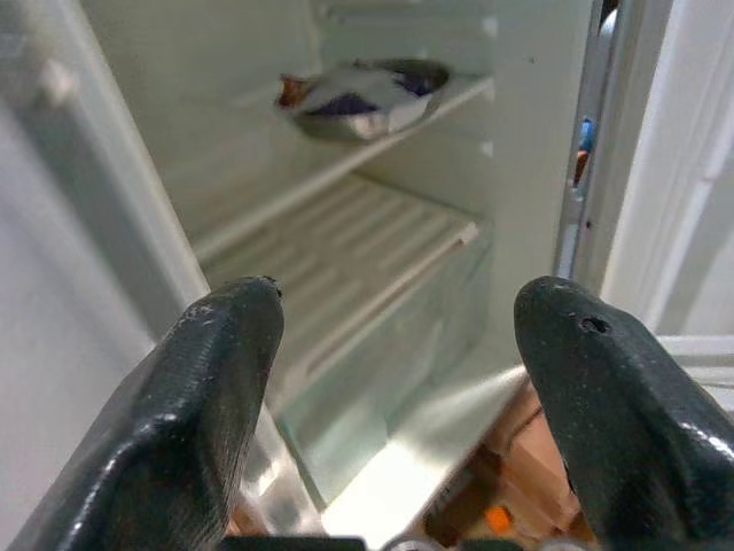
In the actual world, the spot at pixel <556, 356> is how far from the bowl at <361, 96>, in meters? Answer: 0.361 m
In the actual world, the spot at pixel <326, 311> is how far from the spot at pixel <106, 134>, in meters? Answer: 0.352 m
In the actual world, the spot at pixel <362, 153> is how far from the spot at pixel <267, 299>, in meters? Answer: 0.324 m
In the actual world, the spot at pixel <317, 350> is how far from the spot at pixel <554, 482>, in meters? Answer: 0.456 m
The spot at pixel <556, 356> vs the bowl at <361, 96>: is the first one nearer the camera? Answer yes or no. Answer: yes
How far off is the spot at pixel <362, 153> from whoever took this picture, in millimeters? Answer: 398 mm
